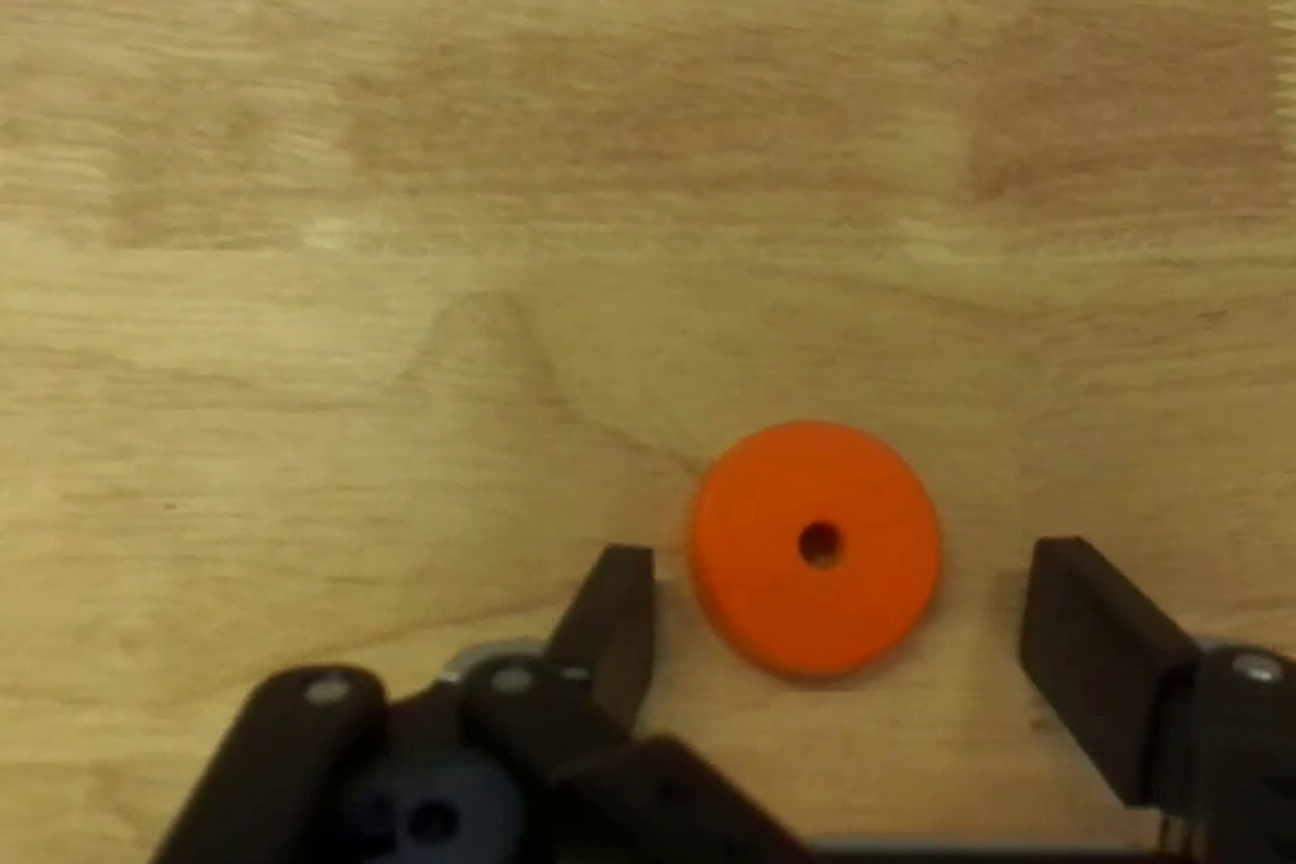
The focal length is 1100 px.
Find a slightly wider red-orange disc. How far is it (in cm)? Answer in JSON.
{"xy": [815, 556], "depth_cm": 16.3}
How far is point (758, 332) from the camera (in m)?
0.173
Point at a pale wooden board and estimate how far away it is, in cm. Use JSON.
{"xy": [263, 265], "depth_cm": 17.0}
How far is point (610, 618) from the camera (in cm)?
13.3
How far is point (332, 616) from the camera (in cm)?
16.2
